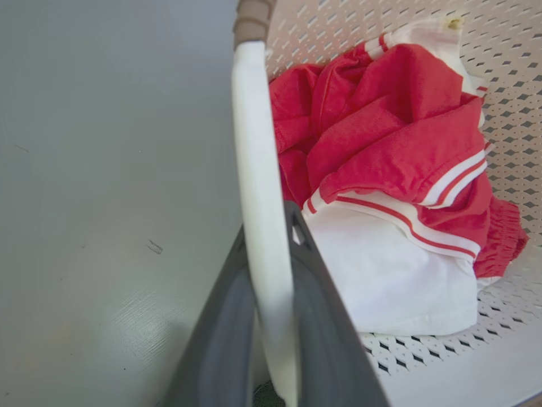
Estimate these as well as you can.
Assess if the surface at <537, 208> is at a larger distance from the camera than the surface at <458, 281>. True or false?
True
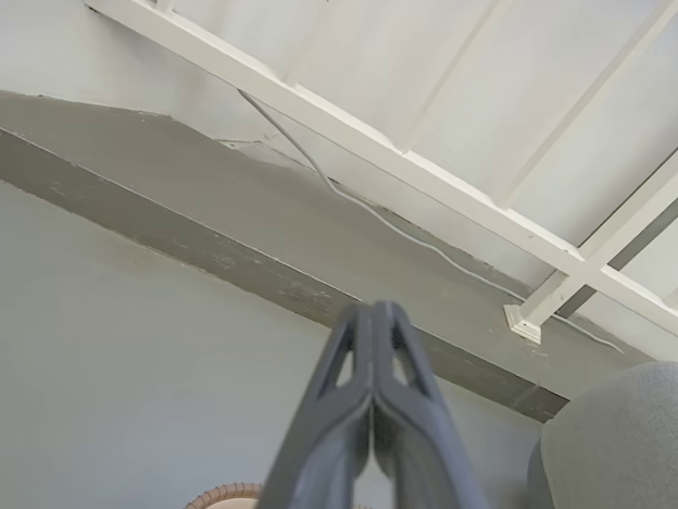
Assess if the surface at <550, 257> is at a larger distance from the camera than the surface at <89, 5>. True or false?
True
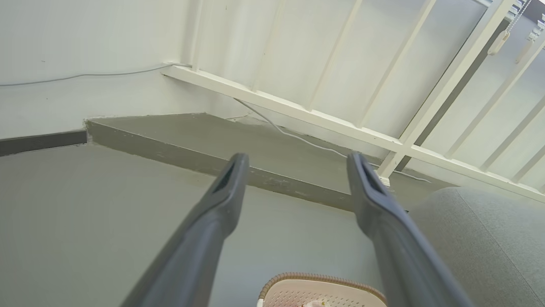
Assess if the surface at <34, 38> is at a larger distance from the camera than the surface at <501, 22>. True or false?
False
